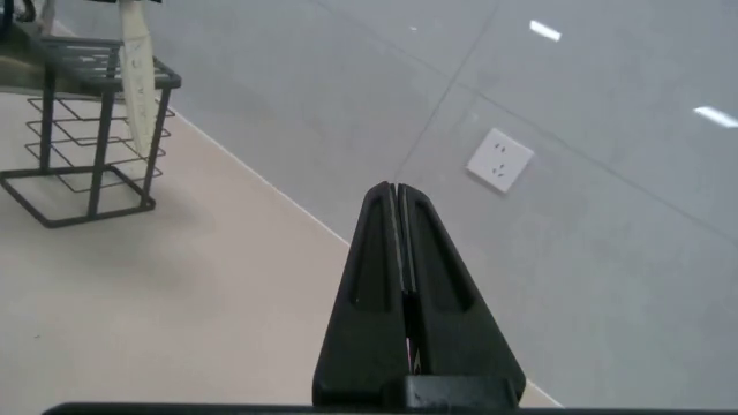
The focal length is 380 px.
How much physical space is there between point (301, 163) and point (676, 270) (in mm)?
689

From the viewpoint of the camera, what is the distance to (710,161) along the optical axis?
53.1cm

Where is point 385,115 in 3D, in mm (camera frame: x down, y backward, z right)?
(-173, -722, 36)

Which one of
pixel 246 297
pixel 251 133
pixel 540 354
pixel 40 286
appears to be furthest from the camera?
pixel 251 133

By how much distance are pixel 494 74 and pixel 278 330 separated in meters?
0.52

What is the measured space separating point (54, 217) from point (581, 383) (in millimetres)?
842

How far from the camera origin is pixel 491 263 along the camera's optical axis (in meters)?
0.68

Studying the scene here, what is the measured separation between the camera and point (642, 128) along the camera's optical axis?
55.6cm

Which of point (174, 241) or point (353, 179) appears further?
point (353, 179)

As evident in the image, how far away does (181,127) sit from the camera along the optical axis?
0.88 meters

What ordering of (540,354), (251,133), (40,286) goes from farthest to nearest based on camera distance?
1. (251,133)
2. (540,354)
3. (40,286)

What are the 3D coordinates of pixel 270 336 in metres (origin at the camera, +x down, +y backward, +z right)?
(0.165, -0.477, -0.122)

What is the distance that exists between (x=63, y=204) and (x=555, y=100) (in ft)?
2.38

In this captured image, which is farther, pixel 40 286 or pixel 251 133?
pixel 251 133

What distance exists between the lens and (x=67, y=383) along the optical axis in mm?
324

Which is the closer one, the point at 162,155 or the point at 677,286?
the point at 677,286

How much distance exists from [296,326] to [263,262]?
0.13 m

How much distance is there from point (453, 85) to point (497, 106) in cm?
8.5

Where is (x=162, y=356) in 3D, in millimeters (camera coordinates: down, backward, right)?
(154, -383, -210)

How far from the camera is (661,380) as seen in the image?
1.984 feet

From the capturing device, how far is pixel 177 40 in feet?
2.97

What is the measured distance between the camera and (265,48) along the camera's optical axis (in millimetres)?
811

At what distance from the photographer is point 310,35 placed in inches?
30.06
